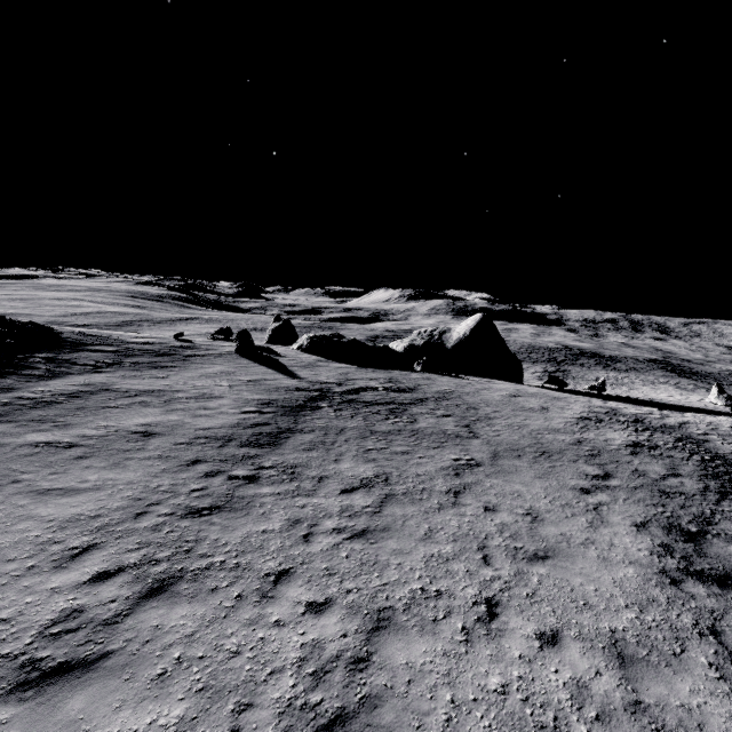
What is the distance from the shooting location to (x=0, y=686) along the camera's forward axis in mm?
4973

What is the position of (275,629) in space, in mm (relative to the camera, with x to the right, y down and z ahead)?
(-1530, 4437, 6160)

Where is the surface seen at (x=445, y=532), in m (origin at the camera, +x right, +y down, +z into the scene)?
(2.00, 4.18, 9.19)

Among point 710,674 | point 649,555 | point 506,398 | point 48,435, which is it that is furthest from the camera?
point 506,398

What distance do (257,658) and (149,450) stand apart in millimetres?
8709

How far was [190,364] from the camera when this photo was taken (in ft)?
74.8

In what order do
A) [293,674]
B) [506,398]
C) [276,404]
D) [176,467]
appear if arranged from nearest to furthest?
[293,674] < [176,467] < [276,404] < [506,398]

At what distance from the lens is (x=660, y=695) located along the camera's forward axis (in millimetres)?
5590

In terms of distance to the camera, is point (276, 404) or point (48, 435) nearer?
point (48, 435)

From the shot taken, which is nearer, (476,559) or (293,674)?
(293,674)

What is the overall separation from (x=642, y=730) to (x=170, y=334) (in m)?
72.3

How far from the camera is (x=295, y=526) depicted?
29.2 ft

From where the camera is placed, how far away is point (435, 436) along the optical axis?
15.6 meters

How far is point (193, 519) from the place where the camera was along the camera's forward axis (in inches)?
348

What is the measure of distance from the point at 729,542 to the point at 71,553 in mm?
15908

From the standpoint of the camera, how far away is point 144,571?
7.17m

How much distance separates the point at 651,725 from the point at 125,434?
15.2 meters

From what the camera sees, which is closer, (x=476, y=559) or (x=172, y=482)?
(x=476, y=559)

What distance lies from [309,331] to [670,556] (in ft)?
244

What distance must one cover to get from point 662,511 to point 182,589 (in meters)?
13.1

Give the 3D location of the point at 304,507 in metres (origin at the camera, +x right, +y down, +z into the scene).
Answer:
(-1.63, 3.76, 9.75)

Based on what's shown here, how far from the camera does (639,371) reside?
2798 inches

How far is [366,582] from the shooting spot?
735cm
